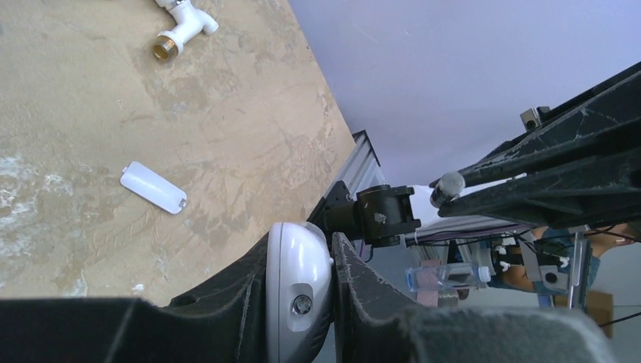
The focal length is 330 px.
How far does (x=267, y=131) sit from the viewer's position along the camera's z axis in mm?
475

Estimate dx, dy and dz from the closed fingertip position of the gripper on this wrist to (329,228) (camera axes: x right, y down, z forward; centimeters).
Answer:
(1.5, 4.5, 36.6)

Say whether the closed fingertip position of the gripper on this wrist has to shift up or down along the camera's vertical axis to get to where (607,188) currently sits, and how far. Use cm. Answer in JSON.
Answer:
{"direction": "up", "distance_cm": 2.2}

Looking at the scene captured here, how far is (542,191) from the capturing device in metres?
0.149

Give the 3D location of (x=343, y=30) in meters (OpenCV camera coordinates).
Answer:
(0.037, -0.316, 0.666)

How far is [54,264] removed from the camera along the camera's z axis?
23.6 centimetres

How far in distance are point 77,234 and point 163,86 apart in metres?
0.174

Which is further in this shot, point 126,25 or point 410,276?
point 410,276

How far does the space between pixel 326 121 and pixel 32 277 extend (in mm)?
499

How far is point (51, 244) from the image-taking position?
237mm

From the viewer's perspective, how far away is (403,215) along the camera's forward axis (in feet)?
1.496

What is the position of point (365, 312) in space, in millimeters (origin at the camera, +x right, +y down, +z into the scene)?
(8, 26, 64)

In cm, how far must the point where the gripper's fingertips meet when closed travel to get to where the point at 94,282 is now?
21.0

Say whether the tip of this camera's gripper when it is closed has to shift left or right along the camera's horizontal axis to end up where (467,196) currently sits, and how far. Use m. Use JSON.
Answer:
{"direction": "right", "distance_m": 0.078}

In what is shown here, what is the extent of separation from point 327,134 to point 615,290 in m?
2.337

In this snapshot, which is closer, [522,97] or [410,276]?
[522,97]

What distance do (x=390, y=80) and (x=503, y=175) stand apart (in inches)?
22.56

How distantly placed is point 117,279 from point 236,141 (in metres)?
0.211

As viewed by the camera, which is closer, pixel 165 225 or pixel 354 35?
pixel 165 225

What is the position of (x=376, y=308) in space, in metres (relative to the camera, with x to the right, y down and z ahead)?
(0.011, 0.027, 0.069)

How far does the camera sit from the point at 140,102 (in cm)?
32.0

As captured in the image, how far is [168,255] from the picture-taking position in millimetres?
308

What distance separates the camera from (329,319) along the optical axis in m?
0.093

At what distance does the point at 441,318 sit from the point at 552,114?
21.3 cm

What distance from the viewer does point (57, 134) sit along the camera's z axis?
0.255 m

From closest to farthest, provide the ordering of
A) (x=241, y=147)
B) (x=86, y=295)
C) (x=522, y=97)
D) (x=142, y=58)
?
1. (x=86, y=295)
2. (x=142, y=58)
3. (x=241, y=147)
4. (x=522, y=97)

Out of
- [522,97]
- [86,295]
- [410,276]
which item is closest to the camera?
[86,295]
